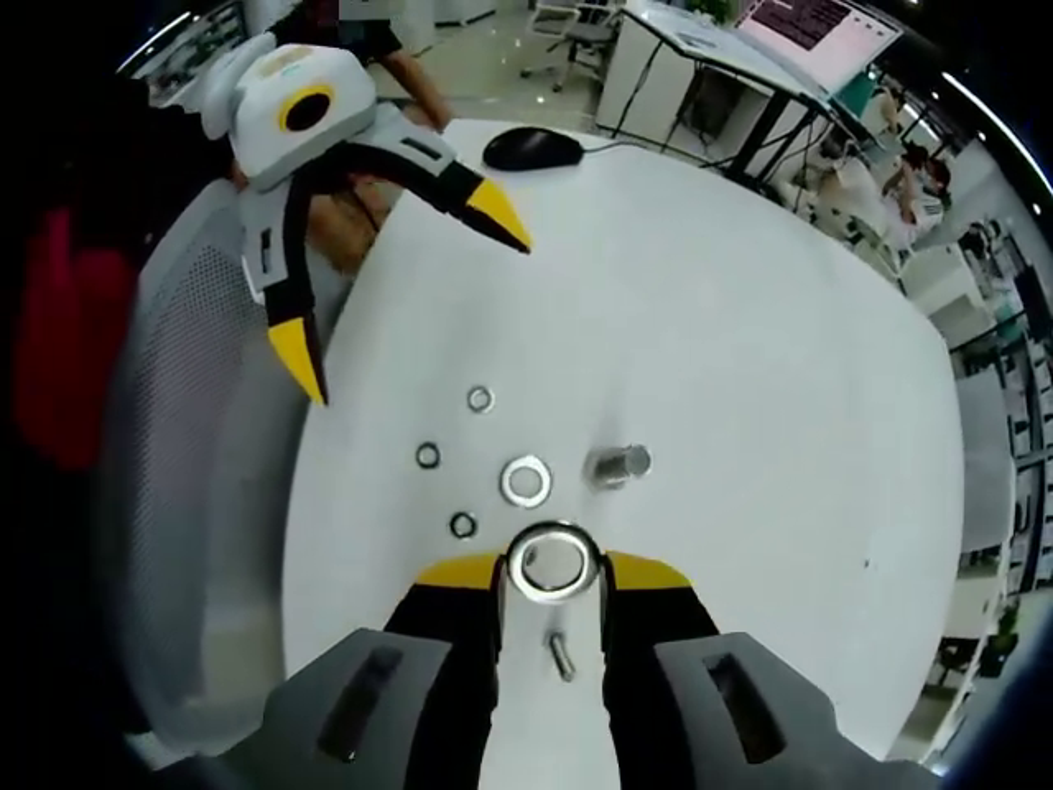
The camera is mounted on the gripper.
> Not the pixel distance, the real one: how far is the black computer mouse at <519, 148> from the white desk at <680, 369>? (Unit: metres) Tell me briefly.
Roughly 0.277 m in a straight line.
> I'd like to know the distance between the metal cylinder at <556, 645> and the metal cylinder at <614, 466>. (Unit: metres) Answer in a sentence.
That's roughly 0.130 m.
